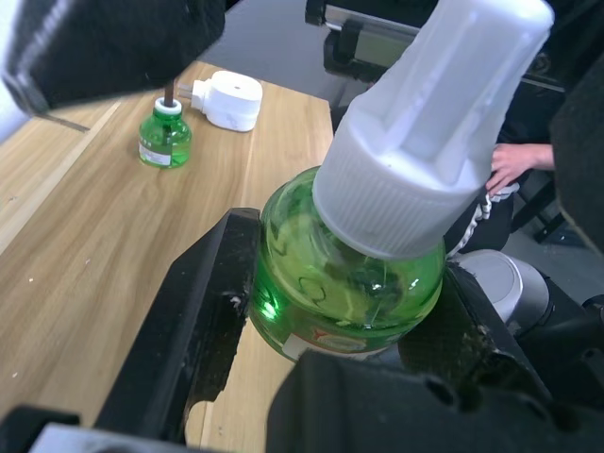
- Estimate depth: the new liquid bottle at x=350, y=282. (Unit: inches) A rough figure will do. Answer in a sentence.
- From where the picture was taken, the new liquid bottle at x=350, y=282 is about 3 in away.
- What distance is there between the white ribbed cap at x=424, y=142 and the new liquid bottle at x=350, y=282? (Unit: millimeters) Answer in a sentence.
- The direct distance between the white ribbed cap at x=424, y=142 and the new liquid bottle at x=350, y=282 works out to 28 mm.
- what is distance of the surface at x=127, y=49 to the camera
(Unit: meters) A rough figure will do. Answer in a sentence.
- Relative to the camera, the surface at x=127, y=49 sits at a depth of 0.08 m.
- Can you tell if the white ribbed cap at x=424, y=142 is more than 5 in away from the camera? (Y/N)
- N
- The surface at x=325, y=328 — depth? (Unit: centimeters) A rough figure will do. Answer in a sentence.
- The surface at x=325, y=328 appears at a camera distance of 7 cm.
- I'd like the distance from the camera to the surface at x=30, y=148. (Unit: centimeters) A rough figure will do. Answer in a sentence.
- Relative to the camera, the surface at x=30, y=148 sits at a depth of 31 cm.
